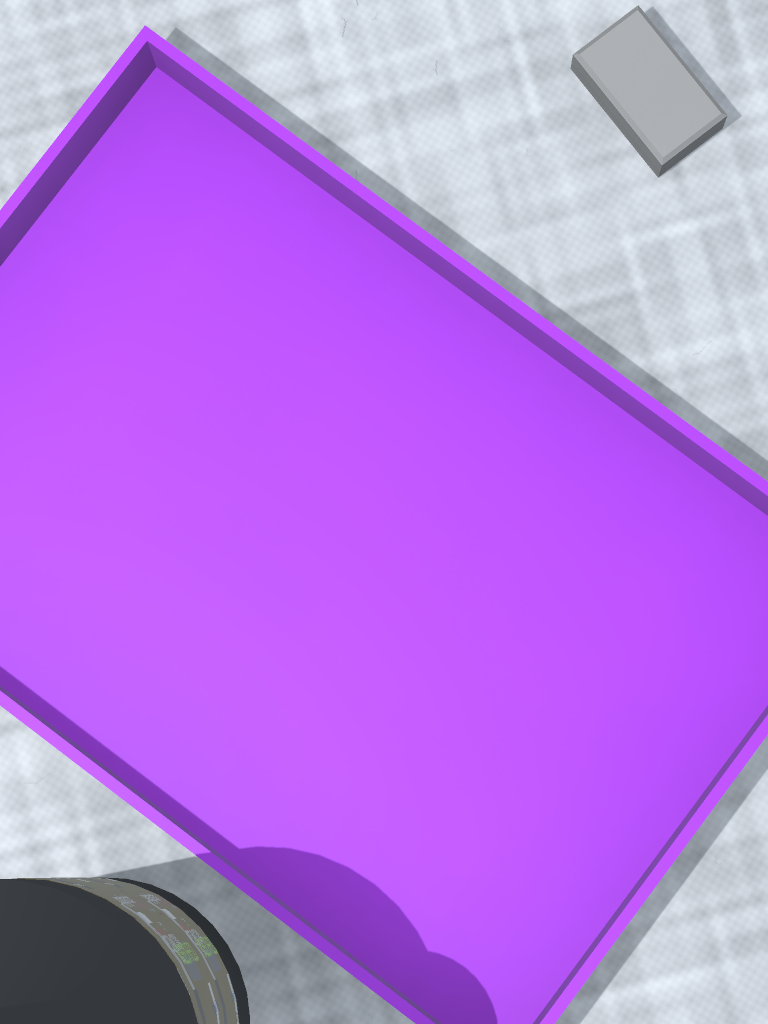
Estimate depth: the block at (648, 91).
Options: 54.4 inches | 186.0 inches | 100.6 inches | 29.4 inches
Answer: 29.4 inches
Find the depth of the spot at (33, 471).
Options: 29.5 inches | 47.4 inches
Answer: 29.5 inches
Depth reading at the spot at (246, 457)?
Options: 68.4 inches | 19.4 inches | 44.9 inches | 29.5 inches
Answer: 29.5 inches
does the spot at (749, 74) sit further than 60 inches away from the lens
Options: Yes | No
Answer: No
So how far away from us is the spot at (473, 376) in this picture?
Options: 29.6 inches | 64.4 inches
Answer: 29.6 inches
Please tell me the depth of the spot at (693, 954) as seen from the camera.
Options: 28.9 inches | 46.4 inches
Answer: 28.9 inches
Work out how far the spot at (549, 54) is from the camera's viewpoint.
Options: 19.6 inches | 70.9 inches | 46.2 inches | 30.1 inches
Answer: 30.1 inches
